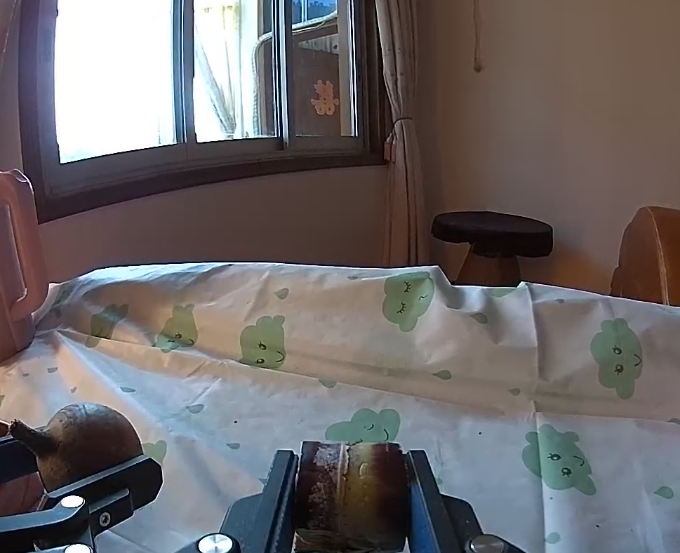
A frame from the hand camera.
**Question:** How far into the scene is the surface at (63, 118), counting from the camera? Reply in plain English.
**Answer:** Approximately 107 cm.

**Question:** How far into the scene is the surface at (174, 120), counting from the camera? Reply in plain English.
**Answer:** Approximately 143 cm.

**Question:** How far into the scene is the surface at (589, 173), counting from the camera? Reply in plain English.
**Answer:** Approximately 199 cm.

**Question:** How far into the scene is the surface at (434, 300), counting from the camera? Reply in plain English.
**Answer:** Approximately 34 cm.

**Question:** How far into the scene is the surface at (484, 48), counting from the camera? Reply in plain English.
**Answer:** Approximately 214 cm.

**Question:** How far into the scene is the surface at (162, 161), counting from the camera? Reply in plain English.
**Answer:** Approximately 137 cm.

**Question:** In the actual world, the surface at (589, 173) is how far from the surface at (162, 161)? Reply in plain English.
**Answer:** It's about 202 cm.

